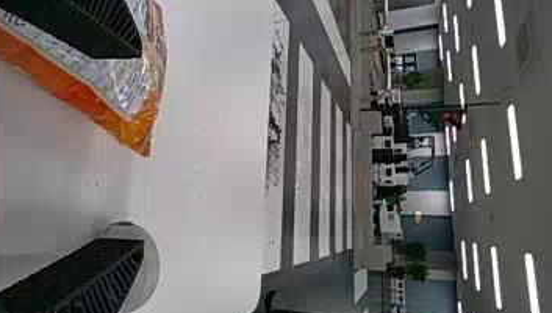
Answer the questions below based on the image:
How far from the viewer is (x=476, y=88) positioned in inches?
326.04

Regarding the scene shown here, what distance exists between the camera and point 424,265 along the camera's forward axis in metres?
13.60

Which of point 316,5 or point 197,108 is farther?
point 316,5

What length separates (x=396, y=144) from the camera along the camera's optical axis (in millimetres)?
9783

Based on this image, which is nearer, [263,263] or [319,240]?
[263,263]

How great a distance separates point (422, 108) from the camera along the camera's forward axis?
250.74 inches

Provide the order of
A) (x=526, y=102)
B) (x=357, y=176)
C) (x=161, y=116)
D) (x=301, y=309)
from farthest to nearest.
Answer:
(x=357, y=176) → (x=526, y=102) → (x=301, y=309) → (x=161, y=116)

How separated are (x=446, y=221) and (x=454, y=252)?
1.21m

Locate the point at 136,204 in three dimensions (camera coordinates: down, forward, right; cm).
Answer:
(4.9, 34.3, -14.2)

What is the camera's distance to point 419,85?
1428.1 centimetres

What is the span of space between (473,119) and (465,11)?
293.8 cm

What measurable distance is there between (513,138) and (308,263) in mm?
4328

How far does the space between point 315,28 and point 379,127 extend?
331.9cm

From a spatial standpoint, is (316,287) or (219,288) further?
(316,287)

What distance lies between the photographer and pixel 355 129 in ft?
22.36

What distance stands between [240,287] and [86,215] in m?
0.31

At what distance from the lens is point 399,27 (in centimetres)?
1445.0

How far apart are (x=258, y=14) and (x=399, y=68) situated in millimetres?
15260

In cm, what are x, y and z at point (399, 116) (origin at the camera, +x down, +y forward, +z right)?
(-115.0, 980.8, 354.3)

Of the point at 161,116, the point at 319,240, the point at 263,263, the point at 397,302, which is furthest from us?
the point at 397,302

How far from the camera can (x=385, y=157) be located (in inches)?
361.29

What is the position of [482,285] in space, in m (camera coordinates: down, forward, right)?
(3.211, 8.591, 5.127)

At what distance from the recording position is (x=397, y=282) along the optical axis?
45.232ft
